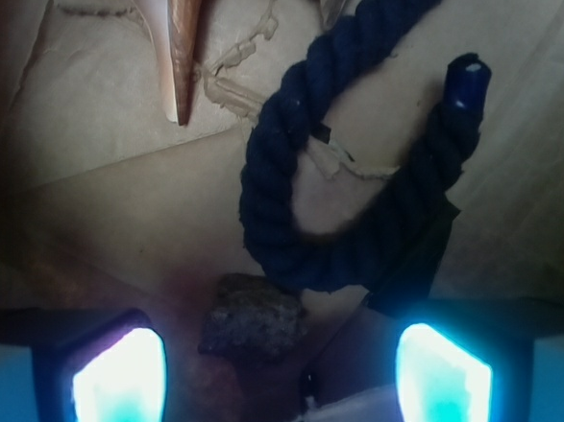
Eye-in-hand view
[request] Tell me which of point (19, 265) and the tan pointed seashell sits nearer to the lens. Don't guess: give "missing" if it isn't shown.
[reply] The tan pointed seashell.
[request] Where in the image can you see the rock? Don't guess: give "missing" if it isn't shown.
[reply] (250, 319)
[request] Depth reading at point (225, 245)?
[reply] 12.5 centimeters.
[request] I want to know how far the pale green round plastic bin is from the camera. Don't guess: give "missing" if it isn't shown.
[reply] missing
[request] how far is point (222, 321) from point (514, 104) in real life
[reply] 13.2 centimeters.
